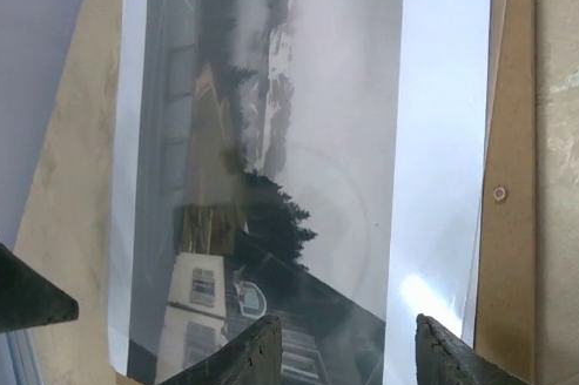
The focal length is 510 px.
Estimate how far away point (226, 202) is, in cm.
25.8
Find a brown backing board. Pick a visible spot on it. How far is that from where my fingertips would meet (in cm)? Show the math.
Where the fingertips would meet: pixel (345, 328), depth ≈ 14.8 cm
Brown backing board: pixel (506, 269), depth ≈ 15.4 cm
Forward = object depth - fingertip depth = 15.4 - 14.8 = 0.6 cm
Right of the fingertips ≈ 4.8 cm
Down from the fingertips ≈ -1.7 cm
Total distance = √(forward² + right² + down²) = √(0.6² + 4.8² + (-1.7)²) = 5.1 cm
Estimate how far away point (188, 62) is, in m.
0.29
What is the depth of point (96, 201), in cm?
38.8
